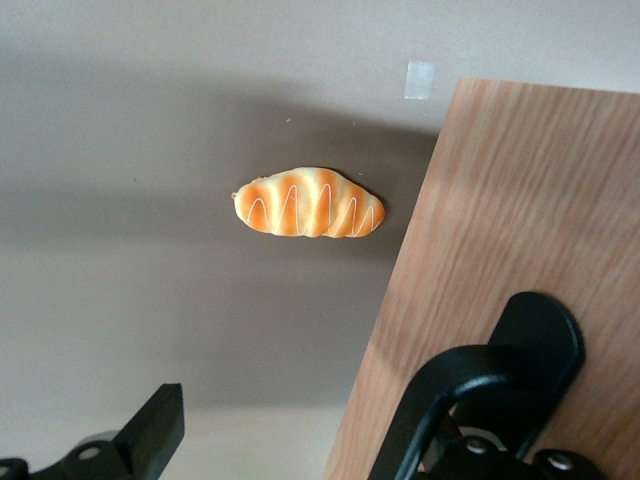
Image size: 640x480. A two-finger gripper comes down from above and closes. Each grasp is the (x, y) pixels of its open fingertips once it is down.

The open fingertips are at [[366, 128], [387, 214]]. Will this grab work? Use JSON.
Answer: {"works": false, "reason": "slips"}

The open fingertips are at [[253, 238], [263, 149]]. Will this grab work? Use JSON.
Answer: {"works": false, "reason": "off_balance"}

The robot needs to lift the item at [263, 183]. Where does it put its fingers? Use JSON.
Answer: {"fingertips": [[307, 239], [317, 153]]}

